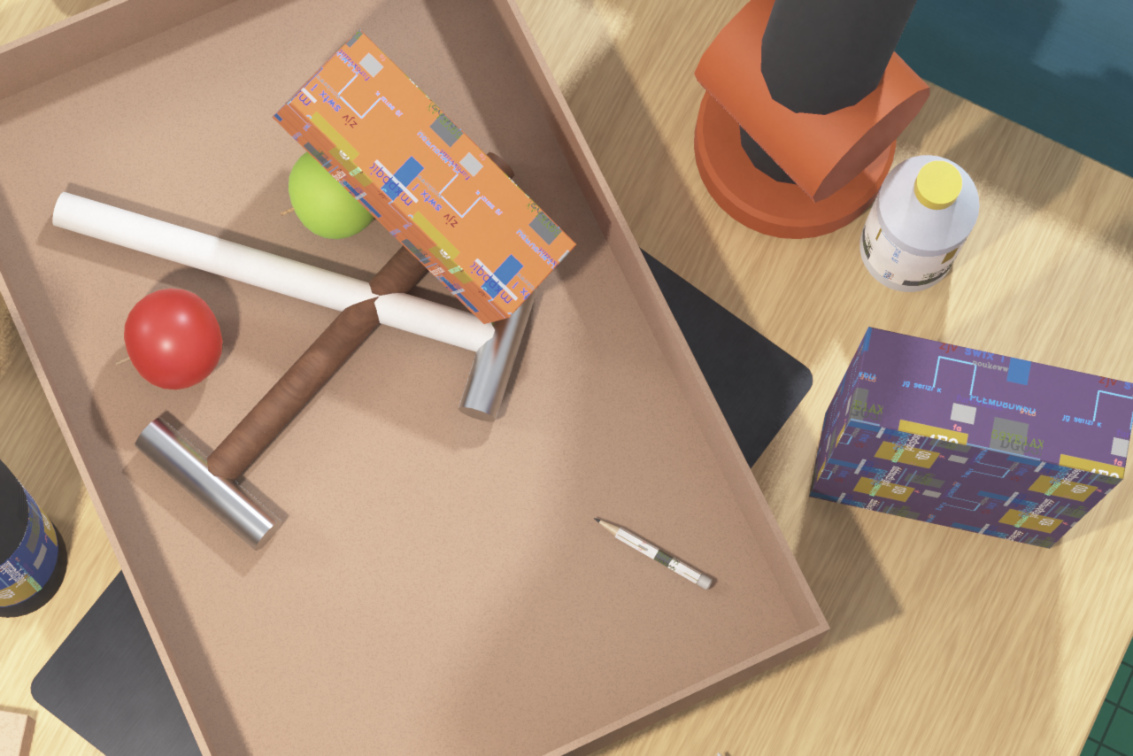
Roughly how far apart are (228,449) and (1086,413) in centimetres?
57.2

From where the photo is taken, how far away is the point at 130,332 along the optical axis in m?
1.72

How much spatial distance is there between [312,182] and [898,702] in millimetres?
530

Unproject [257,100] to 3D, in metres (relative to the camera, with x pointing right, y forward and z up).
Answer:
(-0.220, 1.828, 0.198)

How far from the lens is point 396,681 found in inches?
67.85

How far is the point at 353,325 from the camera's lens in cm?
176.1

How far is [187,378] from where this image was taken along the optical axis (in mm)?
1727

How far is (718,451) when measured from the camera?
174.7cm

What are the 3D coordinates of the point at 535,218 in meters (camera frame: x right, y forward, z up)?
(-0.020, 1.704, 0.106)

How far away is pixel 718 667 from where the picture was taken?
1732mm

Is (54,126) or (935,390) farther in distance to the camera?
(54,126)

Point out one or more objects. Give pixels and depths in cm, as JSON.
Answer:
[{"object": "hammer", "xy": [315, 289], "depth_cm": 176.8}]

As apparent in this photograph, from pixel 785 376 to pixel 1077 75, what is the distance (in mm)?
346

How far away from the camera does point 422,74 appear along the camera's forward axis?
1.84 metres

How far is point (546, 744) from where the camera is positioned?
171.5 cm

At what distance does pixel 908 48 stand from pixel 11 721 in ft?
2.83

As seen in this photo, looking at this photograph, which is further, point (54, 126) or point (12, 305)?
point (54, 126)
